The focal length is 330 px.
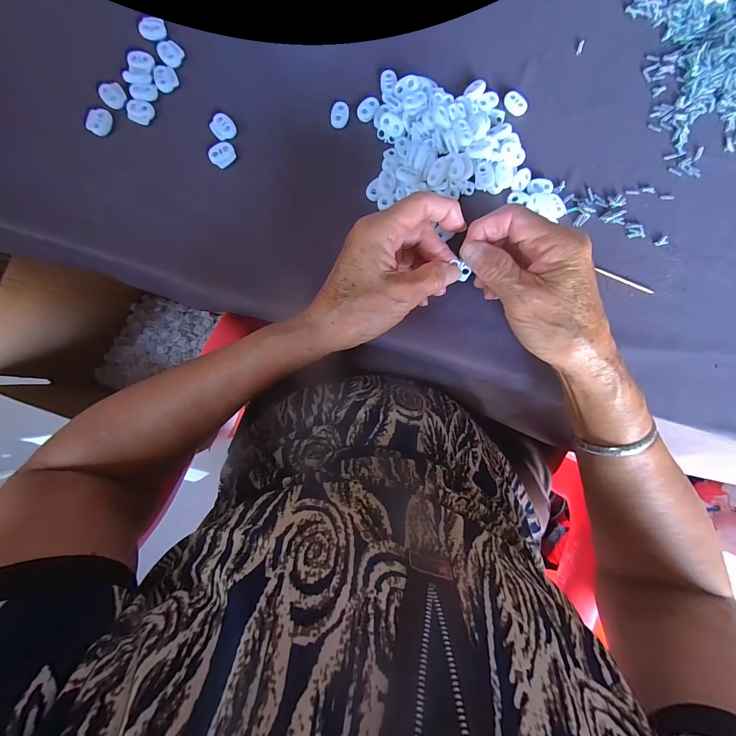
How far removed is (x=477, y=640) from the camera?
0.510 feet

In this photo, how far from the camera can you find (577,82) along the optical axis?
0.306m

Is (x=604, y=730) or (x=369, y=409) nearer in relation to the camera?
(x=604, y=730)

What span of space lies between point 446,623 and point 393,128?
1.186 feet

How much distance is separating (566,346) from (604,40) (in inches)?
12.81

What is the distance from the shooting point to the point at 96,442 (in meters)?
0.230

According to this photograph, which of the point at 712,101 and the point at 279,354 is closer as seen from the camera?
the point at 279,354

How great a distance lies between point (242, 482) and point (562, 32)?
0.506 meters

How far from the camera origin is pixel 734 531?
0.696 meters

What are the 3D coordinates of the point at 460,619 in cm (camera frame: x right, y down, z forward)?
(4.5, 12.4, 16.1)

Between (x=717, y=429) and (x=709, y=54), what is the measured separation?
0.348m

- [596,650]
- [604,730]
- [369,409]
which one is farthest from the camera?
[369,409]

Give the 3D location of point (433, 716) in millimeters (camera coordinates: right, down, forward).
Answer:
(26, 135, 127)

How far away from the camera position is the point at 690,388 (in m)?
0.299

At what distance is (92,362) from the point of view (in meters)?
0.704

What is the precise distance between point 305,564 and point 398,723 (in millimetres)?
67

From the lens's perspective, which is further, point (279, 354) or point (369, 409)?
point (369, 409)

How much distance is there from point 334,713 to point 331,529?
73 mm

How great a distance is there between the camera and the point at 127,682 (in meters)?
0.125

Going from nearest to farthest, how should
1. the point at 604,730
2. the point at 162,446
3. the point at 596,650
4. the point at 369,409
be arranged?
the point at 604,730, the point at 596,650, the point at 162,446, the point at 369,409

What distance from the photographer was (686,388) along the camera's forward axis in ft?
0.984

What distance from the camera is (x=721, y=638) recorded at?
0.735 ft

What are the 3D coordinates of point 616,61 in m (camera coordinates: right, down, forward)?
(0.236, -0.291, 0.309)
